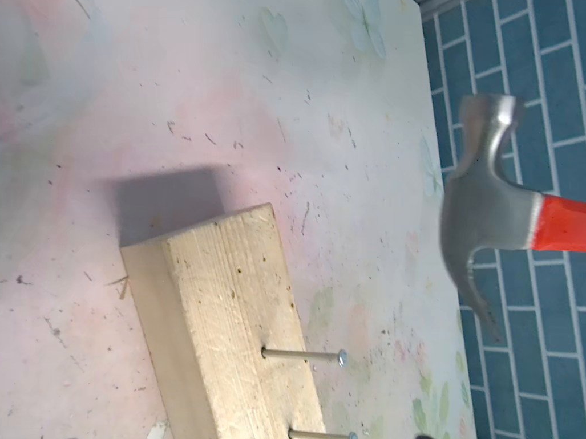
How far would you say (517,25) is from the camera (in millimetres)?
608

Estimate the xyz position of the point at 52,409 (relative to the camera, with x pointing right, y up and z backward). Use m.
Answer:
(-0.103, -0.076, -0.150)

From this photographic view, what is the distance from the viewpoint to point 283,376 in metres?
0.217

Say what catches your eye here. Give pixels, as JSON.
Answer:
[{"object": "nails", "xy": [303, 353]}]

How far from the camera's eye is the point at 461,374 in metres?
0.591

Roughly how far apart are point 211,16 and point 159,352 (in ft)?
0.663

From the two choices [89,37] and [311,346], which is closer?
[89,37]

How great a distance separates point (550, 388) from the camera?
60.9 cm

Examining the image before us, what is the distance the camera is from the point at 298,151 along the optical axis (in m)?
0.320

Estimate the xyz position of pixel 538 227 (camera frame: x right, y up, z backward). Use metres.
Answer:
(0.102, -0.004, -0.177)

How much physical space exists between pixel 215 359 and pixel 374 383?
0.800 feet

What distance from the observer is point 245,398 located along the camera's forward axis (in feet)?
0.630

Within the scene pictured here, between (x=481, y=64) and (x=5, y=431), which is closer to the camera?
(x=5, y=431)

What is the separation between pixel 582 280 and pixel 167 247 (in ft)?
2.021

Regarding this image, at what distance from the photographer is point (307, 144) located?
0.333m

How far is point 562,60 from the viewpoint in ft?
1.908

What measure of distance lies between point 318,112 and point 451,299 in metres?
0.377

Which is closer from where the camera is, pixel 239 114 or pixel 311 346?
pixel 239 114
